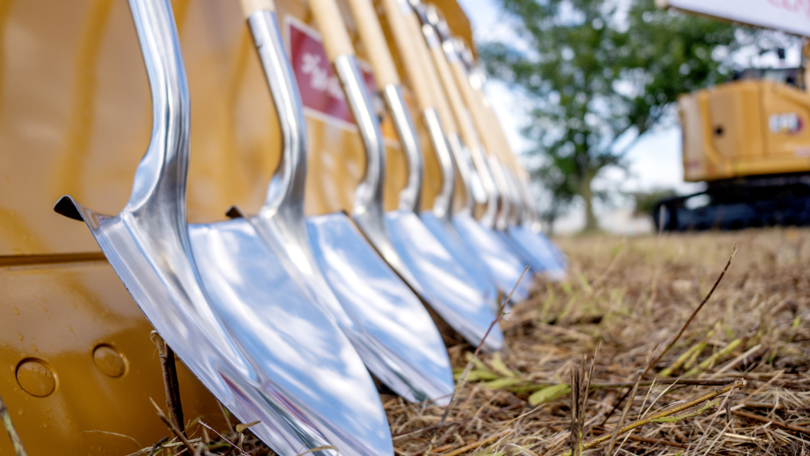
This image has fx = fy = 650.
Prompt: Camera distance of the red sign @ (x=319, y=74)? Use a full sentence.
Response: Measured from the camera, the red sign @ (x=319, y=74) is 116.5 centimeters away.

Prompt: How far from the camera would you say pixel (x=123, y=140) is? Use a full sentence.
Response: Looking through the camera, pixel (x=123, y=140) is about 70.3 centimeters away.

Prompt: For this image, determine the depth of pixel (x=52, y=103). Use a full sentence.
Response: Judging by eye, pixel (x=52, y=103) is 63.8 centimeters from the camera.

Prompt: Please report the distance between the lens and pixel (x=20, y=224). Use a full sentence.
Response: The estimated depth of pixel (x=20, y=224) from the camera is 58.6 centimeters.

Prompt: Find the distance between pixel (x=44, y=223) and the camera. Use a full sentence.
Response: Measured from the camera, pixel (x=44, y=223) is 60.5 centimeters away.

Prompt: Please give distance of pixel (x=44, y=223) from the red sign @ (x=319, y=74). Use a full sentence.
Response: The straight-line distance between pixel (x=44, y=223) and the red sign @ (x=319, y=74) is 65.9 centimeters.

